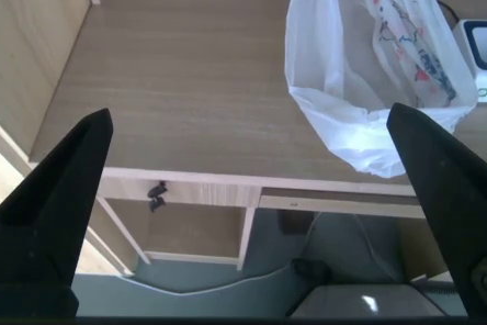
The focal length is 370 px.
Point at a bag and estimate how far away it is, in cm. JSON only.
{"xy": [374, 51], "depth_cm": 53.1}
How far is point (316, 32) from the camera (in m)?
0.517
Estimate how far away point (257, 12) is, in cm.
62.7
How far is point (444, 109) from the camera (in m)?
0.395
